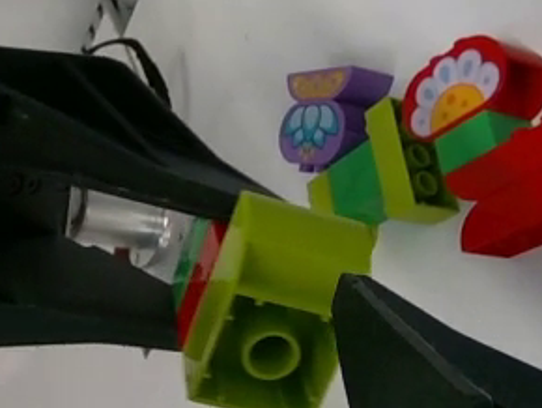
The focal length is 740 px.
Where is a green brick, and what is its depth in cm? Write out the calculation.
Position in the image: (488, 130)
Edges: (439, 157), (512, 116)
Span in the image = sqrt((512 - 439)**2 + (157 - 116)**2) = 84 px
Physical span ~ 3.7 cm
Distance from the camera = focal length * physical span / span in the image = 740 * 3.7 / 84 = 32.6 cm
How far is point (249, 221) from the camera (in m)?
0.164
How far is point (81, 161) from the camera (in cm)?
18.3
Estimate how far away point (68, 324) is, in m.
0.196
